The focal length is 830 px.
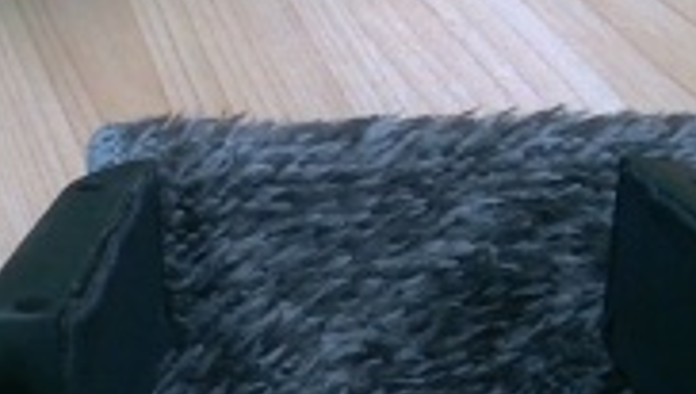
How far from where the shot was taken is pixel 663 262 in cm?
8.5

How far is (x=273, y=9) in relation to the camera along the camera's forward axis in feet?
0.586

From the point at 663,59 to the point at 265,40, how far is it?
84mm

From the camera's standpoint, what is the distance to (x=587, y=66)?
174 mm

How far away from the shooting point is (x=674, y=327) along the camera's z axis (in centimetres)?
8.3

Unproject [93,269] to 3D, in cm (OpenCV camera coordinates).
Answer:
(-2.3, 0.6, 7.3)

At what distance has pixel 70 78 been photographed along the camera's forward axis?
16.9cm

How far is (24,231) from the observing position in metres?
0.153

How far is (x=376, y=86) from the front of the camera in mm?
170

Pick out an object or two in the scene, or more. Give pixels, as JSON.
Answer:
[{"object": "fuzzy grey cloth", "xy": [407, 273]}]

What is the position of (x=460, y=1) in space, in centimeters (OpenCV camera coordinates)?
(2.5, -4.3, 18.1)

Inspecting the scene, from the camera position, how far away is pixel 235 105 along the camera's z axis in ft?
0.547
